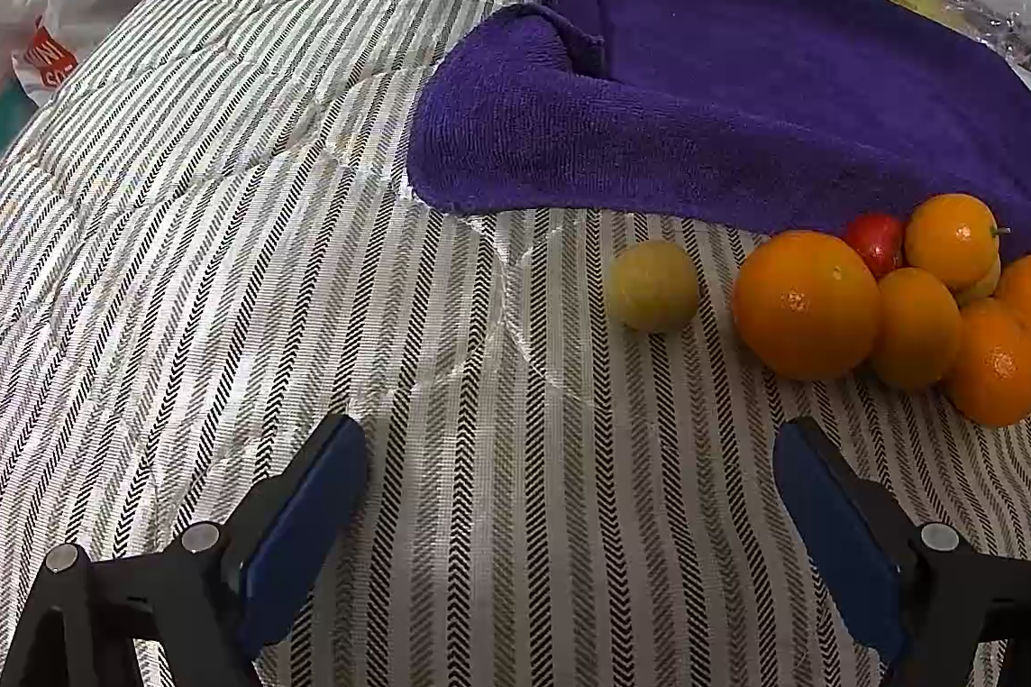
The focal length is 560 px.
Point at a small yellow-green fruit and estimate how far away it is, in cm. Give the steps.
Position in the image: (653, 293)
Endpoints: (646, 241), (656, 333)
Size in pixels = √((656 − 646)² + (333 − 241)²) = 93 px
Actual size ≈ 2.3 cm
Distance = focal length × actual size ÷ size in pixels = 560 × 2.3 ÷ 93 = 13.8 cm
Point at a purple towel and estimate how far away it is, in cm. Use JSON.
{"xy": [683, 74], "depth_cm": 22.8}
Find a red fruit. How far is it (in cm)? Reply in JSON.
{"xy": [874, 236], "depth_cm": 15.9}
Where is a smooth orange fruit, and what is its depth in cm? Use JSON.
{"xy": [804, 297], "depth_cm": 12.7}
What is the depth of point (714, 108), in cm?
15.1
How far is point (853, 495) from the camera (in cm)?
7.9
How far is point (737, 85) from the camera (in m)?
0.23
